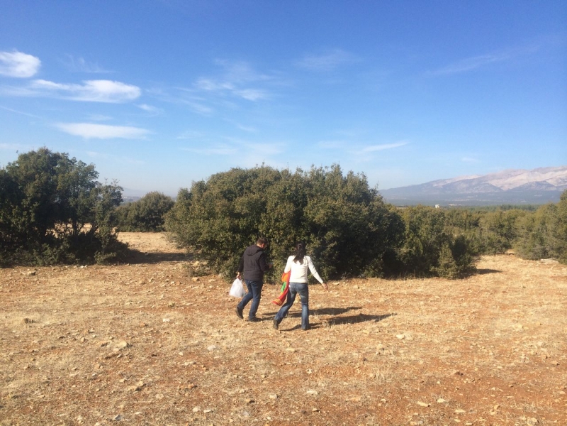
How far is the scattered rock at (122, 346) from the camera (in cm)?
653.5
